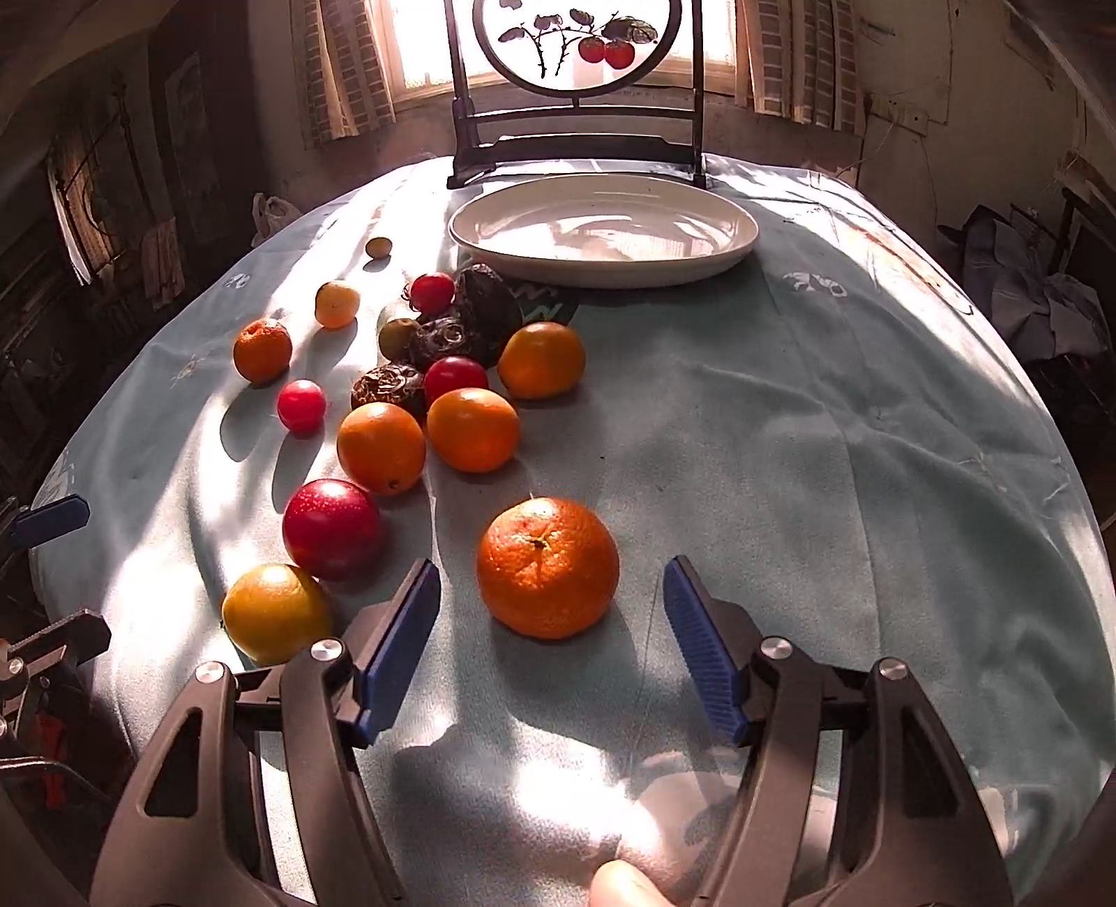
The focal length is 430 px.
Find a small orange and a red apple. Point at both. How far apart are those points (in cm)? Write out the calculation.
Small orange: pixel (548, 561), depth: about 11.9 cm
Red apple: pixel (331, 521), depth: about 13.5 cm
Difference in the image plane: about 7.6 cm
Depth difference = 13.5 - 11.9 = 1.6 cm
Distance = sqrt(difference in the image plane^2 + depth difference^2) = sqrt(7.6^2 + 1.6^2) = 7.8 cm
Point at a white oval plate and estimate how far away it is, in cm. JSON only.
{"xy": [610, 231], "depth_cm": 34.6}
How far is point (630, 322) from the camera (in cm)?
24.6
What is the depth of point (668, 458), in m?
0.177
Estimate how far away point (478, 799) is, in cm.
9.0
